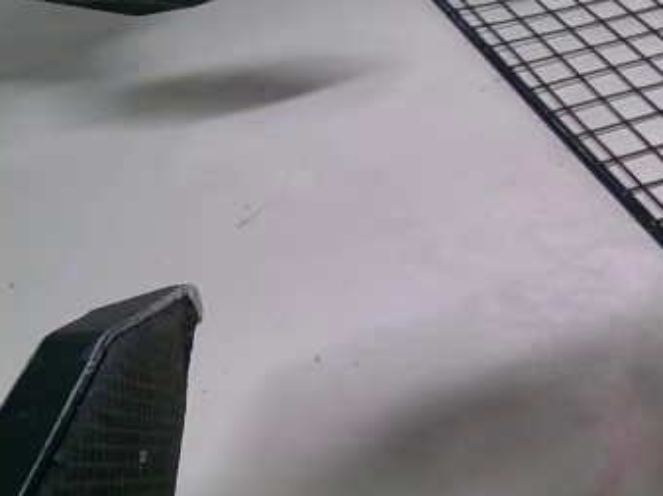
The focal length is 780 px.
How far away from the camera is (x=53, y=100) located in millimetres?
238

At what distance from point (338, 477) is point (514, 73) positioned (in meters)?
0.14

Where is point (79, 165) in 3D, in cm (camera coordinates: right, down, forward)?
(-6.8, -2.2, 21.7)

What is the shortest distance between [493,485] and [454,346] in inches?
1.29

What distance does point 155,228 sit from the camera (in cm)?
19.8

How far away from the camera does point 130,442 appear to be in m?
0.08

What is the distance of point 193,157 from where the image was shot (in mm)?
216

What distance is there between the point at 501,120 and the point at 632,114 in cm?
3.8

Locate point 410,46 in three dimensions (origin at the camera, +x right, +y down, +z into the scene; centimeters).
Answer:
(2.6, -6.5, 24.9)

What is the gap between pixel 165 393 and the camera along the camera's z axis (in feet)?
0.30

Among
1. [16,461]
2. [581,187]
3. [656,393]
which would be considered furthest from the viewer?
[581,187]

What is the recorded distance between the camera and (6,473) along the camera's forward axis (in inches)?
2.45

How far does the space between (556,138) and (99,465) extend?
0.17 metres

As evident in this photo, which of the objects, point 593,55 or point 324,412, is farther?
point 593,55

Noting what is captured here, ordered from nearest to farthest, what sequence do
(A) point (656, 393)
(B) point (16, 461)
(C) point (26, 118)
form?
(B) point (16, 461), (A) point (656, 393), (C) point (26, 118)

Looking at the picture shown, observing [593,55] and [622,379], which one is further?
[593,55]

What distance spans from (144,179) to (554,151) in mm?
111

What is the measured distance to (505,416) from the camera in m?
0.15

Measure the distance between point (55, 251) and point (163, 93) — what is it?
6.6cm

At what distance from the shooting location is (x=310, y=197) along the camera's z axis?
202mm

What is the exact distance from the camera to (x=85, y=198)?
8.15 inches

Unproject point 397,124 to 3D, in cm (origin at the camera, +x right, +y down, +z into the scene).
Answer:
(1.9, -3.5, 22.1)
